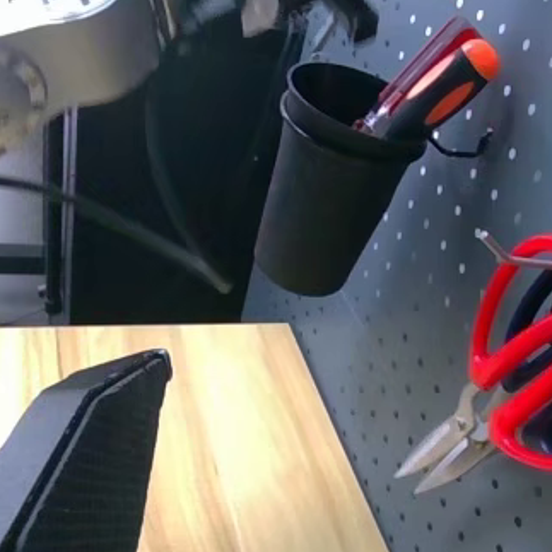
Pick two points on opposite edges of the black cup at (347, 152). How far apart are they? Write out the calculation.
Real span ~ 13.1 cm
Opposite edges: (323, 294), (362, 72)
Span in the image = sqrt((362 - 323)**2 + (294 - 72)**2) = 225 px
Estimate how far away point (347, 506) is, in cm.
47.8
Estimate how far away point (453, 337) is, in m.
0.38
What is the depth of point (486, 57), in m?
0.32
